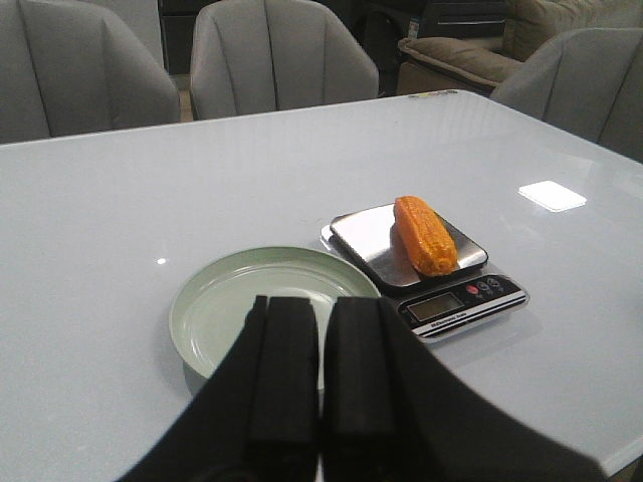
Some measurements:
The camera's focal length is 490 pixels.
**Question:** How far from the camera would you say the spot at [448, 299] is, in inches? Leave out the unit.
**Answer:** 19.3

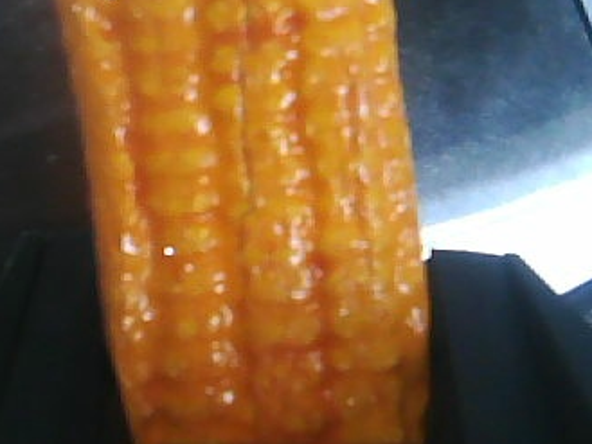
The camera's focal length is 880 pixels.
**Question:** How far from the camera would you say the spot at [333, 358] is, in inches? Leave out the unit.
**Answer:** 3.8

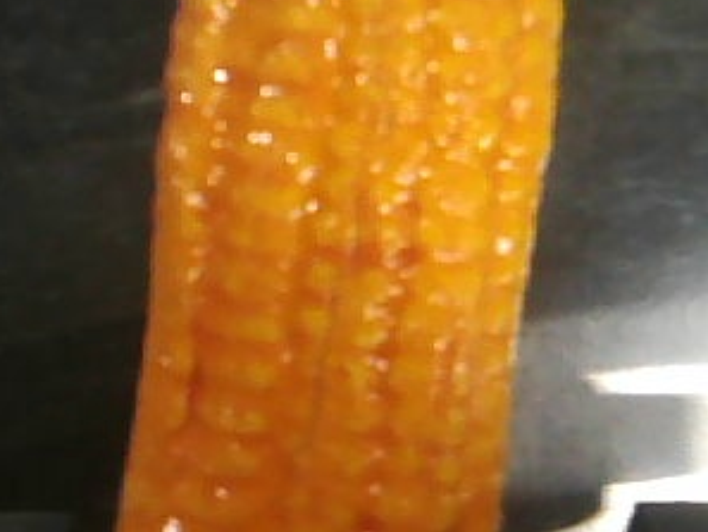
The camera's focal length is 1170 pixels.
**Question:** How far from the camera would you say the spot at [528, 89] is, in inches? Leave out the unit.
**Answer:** 4.4

